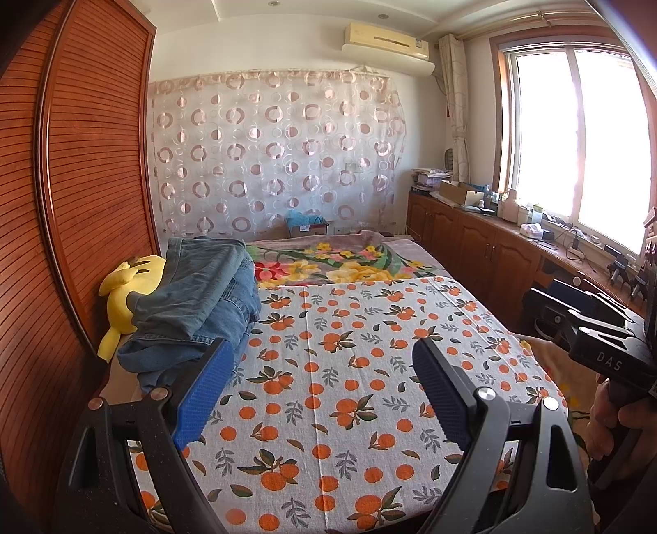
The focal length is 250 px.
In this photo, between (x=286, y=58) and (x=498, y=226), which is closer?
(x=498, y=226)

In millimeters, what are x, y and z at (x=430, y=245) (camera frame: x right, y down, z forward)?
(935, -270, 2057)

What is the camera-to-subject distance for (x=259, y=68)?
1.55 metres

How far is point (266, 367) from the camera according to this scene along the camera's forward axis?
355 mm

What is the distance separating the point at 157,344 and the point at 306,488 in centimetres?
24.7

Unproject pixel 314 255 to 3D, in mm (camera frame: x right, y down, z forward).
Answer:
(-46, -112, 1359)

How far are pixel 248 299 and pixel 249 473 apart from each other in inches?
9.48

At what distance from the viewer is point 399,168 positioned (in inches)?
84.71

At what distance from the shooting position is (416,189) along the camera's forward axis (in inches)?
86.73

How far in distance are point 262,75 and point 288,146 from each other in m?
0.70

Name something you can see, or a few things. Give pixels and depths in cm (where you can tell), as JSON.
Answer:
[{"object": "folded jeans", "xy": [197, 304], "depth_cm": 30.1}, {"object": "window", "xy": [575, 136]}, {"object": "yellow plush toy", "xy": [123, 296]}, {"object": "slatted wooden wardrobe", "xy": [82, 164]}, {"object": "floral blanket", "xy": [337, 263], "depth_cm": 128.2}, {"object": "cardboard box", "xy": [308, 229]}]

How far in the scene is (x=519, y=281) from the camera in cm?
117.9

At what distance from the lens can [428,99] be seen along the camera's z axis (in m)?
1.88

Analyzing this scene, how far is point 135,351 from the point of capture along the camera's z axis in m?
0.25

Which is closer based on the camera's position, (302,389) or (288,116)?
(302,389)

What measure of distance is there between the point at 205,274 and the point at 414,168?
7.697 feet

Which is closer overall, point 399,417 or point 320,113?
point 399,417

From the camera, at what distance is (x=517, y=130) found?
1353mm
